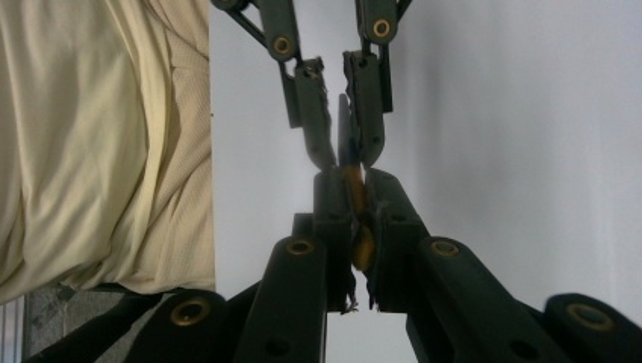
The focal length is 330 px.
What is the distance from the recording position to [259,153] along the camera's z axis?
271 mm

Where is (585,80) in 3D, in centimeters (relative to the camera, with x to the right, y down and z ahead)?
(19.7, -7.5, 24.3)

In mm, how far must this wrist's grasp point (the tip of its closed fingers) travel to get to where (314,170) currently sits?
154

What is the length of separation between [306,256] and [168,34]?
13.18 inches

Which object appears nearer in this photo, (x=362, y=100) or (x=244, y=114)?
(x=362, y=100)

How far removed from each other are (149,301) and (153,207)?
9.42 inches

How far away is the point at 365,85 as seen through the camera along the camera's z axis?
3.59 inches

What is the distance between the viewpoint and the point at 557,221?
244 mm

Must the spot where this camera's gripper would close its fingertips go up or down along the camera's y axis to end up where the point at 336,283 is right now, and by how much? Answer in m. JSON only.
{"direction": "down", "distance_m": 0.019}

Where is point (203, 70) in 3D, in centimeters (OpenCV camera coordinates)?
(-11.8, -11.2, 33.0)

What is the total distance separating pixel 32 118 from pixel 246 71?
167 mm

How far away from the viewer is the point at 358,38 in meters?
0.262

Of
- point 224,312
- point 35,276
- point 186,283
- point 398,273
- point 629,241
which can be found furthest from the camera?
point 186,283

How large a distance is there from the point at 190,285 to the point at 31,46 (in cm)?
25.3

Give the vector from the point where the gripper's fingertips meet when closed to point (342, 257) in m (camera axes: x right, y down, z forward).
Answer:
(-0.003, 0.012, -0.031)

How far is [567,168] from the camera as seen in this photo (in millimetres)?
244

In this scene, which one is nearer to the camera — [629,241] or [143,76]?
[629,241]

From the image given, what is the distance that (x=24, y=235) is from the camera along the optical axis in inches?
10.65

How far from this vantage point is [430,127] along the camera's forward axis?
0.838 ft

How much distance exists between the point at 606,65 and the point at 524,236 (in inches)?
5.50

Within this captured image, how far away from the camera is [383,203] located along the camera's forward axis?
88 millimetres

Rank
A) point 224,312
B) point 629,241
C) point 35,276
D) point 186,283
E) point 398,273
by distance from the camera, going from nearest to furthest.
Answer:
point 224,312, point 398,273, point 629,241, point 35,276, point 186,283

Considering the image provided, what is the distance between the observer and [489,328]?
0.176ft

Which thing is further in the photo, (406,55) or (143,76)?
(143,76)

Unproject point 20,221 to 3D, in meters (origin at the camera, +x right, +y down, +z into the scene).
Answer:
(-0.244, 0.033, 0.265)

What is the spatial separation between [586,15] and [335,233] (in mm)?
288

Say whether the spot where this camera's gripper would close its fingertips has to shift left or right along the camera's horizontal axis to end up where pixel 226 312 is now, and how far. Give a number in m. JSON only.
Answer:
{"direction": "left", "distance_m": 0.026}
